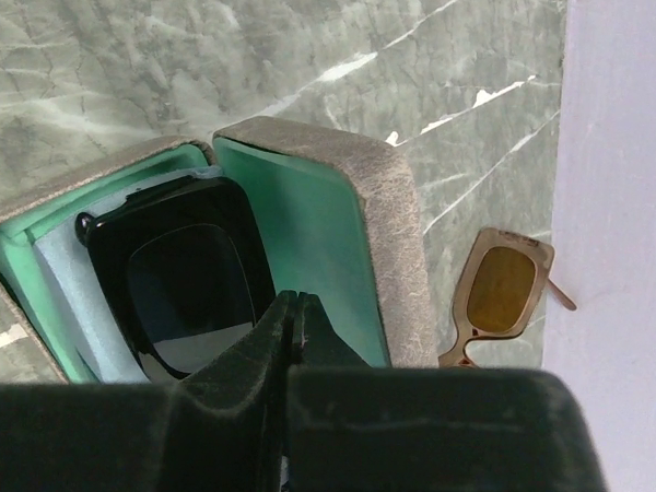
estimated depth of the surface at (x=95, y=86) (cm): 13.0
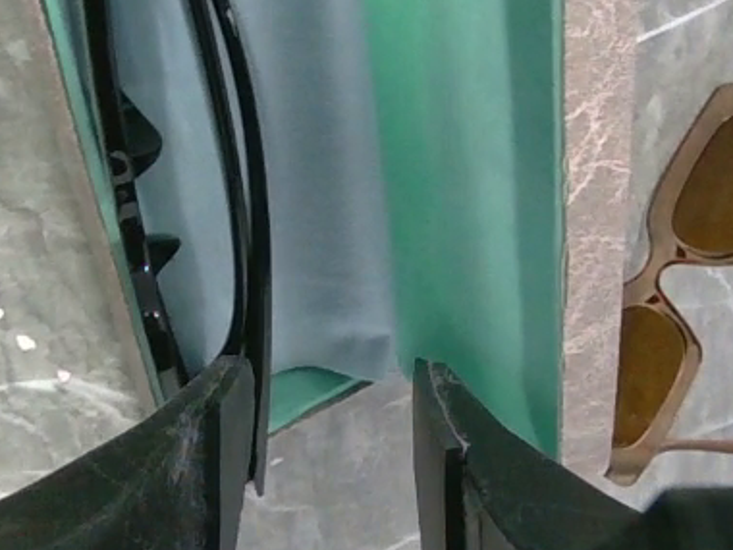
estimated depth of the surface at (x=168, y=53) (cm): 16.7
